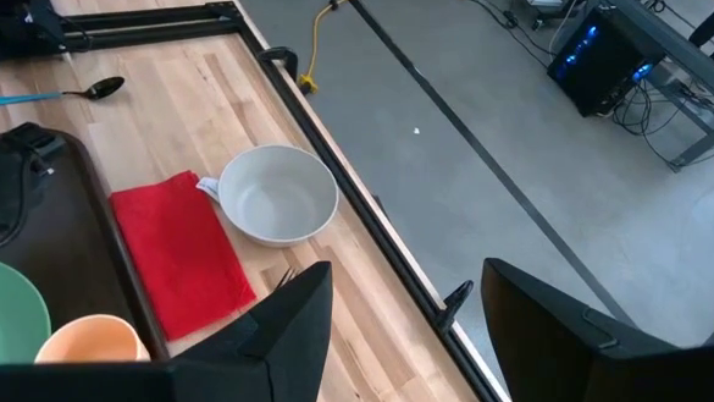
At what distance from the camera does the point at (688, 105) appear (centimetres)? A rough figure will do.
259 centimetres.
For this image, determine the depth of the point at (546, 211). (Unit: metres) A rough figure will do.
2.02 metres, roughly.
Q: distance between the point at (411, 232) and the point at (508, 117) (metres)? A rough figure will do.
Around 1.15 metres, point to point.
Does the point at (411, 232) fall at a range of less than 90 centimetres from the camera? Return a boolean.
False
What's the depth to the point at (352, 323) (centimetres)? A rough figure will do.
Close to 56 centimetres.
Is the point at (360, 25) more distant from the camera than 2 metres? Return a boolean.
True
